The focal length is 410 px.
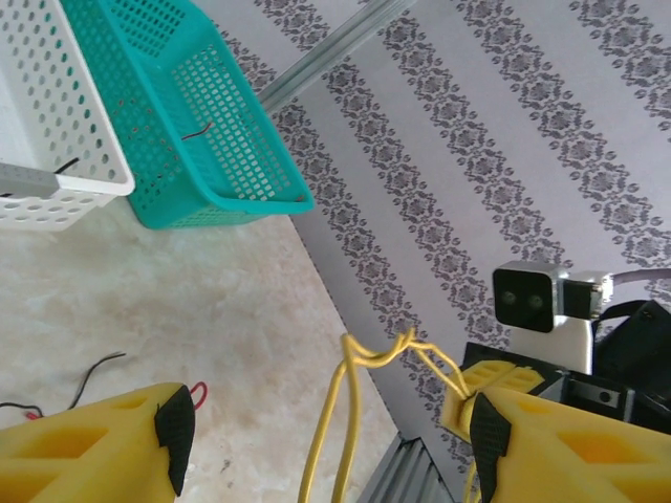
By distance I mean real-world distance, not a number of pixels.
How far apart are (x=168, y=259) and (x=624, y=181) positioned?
668 mm

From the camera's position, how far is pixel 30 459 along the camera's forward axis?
0.061 metres

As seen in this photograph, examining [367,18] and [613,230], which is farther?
[367,18]

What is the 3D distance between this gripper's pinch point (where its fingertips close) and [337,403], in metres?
0.508

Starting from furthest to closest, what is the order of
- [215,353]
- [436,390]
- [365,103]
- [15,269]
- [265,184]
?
[365,103] > [436,390] > [265,184] > [215,353] > [15,269]

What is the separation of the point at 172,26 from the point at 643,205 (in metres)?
0.750

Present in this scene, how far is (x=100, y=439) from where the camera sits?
0.226 ft

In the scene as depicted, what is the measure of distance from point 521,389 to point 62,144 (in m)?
0.389

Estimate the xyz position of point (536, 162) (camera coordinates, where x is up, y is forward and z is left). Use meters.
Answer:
(0.153, 0.679, -0.345)

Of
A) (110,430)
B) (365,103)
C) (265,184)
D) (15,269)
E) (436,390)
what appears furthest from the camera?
(365,103)

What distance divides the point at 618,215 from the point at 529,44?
1.033 ft

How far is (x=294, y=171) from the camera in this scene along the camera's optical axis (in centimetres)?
59.3

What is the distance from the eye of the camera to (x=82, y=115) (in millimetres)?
337

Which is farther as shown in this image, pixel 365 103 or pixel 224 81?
pixel 365 103

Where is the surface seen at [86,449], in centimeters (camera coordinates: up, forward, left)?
(-3.5, 7.3, 4.4)

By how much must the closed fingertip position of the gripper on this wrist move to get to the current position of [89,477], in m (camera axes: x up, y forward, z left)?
(0.003, -0.036, 0.035)

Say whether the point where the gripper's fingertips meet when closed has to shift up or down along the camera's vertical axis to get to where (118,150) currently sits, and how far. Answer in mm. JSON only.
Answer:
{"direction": "up", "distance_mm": 117}

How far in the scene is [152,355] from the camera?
1.166 feet

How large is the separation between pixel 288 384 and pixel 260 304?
0.356 feet

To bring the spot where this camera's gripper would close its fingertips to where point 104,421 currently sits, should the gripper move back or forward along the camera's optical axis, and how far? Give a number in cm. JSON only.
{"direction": "back", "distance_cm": 2.1}

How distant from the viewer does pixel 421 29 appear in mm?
751

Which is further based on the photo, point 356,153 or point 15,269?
point 356,153

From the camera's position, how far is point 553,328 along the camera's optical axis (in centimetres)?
25.9

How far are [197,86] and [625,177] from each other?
26.41 inches

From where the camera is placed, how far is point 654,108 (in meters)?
0.615

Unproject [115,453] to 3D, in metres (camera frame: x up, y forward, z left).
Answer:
(-0.031, 0.064, 0.033)

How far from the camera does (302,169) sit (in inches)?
33.47
